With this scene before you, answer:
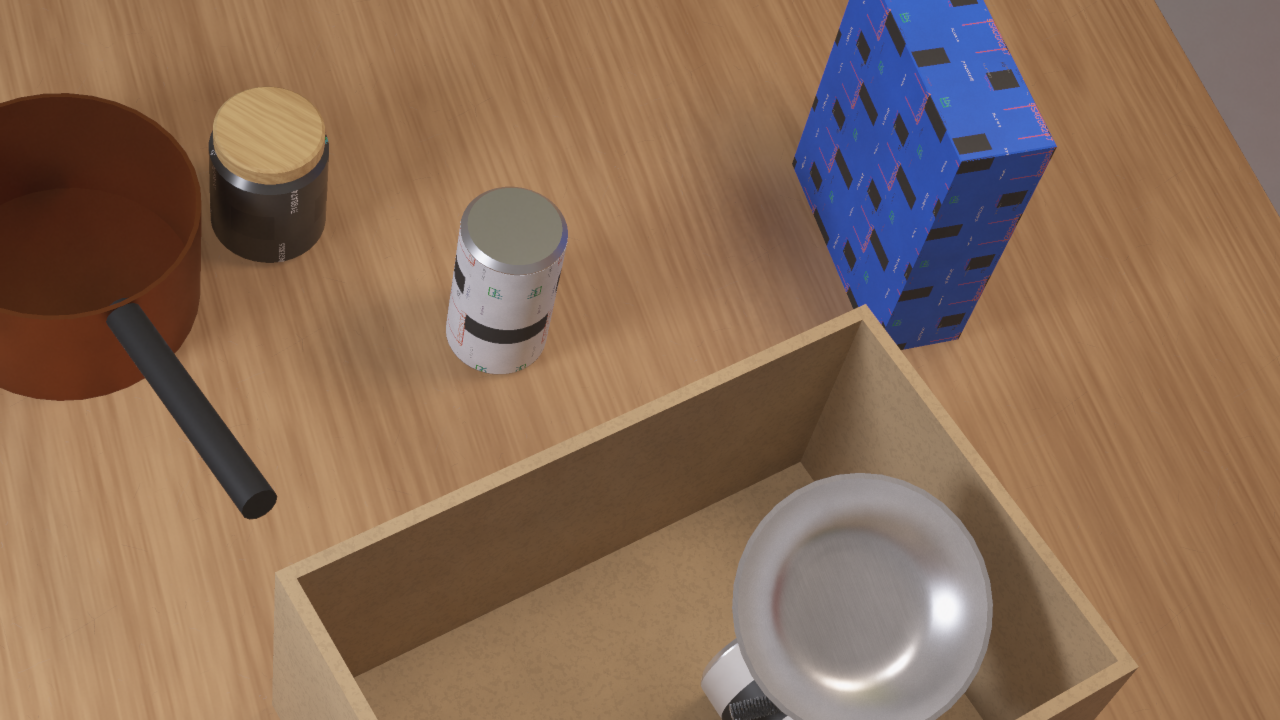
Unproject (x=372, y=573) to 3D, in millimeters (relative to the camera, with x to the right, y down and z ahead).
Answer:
(-143, 114, 1133)

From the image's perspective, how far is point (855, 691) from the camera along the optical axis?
1.166m

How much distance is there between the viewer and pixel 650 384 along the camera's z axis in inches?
54.52

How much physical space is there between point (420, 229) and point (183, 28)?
0.767ft

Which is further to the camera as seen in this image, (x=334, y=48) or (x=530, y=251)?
(x=334, y=48)

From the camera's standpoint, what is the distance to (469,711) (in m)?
1.239

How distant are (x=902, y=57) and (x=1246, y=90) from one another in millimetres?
1416

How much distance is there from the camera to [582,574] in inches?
51.13

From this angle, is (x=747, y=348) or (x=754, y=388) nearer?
(x=754, y=388)

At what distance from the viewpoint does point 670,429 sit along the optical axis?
1.201 meters

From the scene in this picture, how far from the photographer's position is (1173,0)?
2.647 m

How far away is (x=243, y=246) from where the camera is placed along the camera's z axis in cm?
137.1

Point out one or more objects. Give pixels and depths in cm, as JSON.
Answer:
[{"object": "box", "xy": [920, 160], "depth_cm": 130.0}, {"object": "jar", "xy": [268, 174], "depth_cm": 130.9}]

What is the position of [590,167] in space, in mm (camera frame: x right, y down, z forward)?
(-35, -134, 1474)

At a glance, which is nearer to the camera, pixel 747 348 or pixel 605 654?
pixel 605 654

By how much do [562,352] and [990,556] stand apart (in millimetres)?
331

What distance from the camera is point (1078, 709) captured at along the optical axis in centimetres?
113.5

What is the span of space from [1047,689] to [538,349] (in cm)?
39.0
